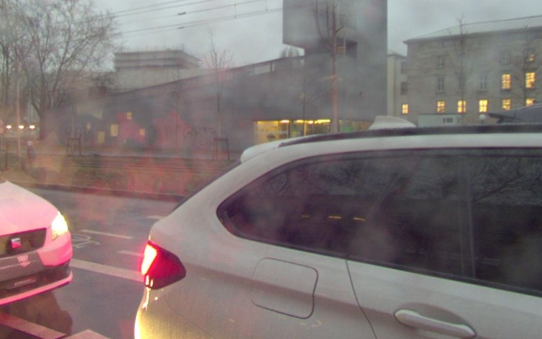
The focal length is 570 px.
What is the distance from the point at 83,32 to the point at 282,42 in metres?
40.2

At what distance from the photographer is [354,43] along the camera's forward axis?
45628 millimetres

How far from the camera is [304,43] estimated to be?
148 feet

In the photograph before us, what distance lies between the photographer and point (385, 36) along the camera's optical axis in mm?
50707

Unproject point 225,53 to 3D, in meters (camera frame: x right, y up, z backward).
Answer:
(-2.04, 5.03, -25.31)

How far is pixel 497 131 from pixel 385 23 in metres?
51.3

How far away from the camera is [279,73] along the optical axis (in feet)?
150

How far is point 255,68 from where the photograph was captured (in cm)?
4727

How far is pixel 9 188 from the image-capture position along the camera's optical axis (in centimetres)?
497

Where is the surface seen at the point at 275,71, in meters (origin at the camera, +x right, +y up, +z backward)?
(0.31, 7.61, -45.94)

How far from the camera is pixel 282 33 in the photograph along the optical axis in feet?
149

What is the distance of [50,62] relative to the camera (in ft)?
226

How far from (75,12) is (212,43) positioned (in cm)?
5697

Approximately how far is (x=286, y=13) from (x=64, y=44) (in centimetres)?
3582

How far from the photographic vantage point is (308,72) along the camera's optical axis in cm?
4451

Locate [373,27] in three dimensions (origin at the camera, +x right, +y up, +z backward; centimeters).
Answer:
(838, 1147, -4871)
